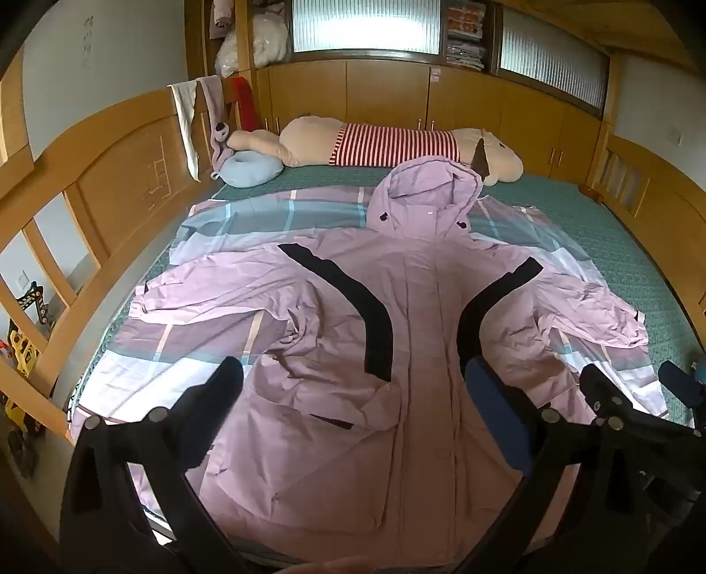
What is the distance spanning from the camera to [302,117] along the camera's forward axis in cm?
96.1

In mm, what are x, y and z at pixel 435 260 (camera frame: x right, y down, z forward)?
(181, -44, 569)

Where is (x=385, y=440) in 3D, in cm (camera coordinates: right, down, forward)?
(4.2, 19.6, 29.2)

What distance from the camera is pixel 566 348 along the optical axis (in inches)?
15.32

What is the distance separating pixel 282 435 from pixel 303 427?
29mm

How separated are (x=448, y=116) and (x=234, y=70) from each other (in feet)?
3.323

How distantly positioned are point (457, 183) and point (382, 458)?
2.293 ft

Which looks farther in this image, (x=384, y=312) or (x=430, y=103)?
(x=430, y=103)

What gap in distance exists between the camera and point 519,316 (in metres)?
0.436

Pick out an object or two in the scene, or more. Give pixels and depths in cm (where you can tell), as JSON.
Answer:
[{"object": "large plush toy", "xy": [397, 141], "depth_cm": 96.0}, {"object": "plaid sheet", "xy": [247, 212], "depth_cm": 73.0}, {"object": "bed", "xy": [618, 247]}, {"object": "pale blue neck pillow", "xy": [252, 170], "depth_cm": 84.2}, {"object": "pink hooded jacket", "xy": [411, 309], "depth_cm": 47.2}]

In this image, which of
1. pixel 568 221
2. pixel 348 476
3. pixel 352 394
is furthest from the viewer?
pixel 568 221

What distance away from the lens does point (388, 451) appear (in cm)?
28.2

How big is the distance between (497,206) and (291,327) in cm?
74.7

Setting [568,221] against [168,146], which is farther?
[568,221]

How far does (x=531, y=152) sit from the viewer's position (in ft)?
3.493

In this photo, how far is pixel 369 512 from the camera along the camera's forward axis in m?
0.227

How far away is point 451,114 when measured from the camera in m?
1.020

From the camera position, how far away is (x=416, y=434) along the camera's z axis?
0.302 m
